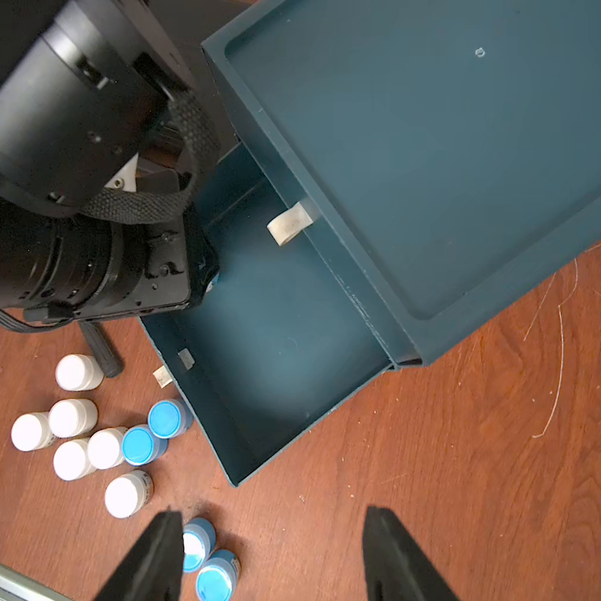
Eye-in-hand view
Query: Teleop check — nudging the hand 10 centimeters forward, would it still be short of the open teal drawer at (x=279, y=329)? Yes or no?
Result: Yes.
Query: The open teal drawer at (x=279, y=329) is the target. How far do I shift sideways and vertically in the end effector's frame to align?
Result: 0.3 centimeters to the left, 7.5 centimeters down.
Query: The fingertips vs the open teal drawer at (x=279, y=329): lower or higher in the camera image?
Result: Lower.
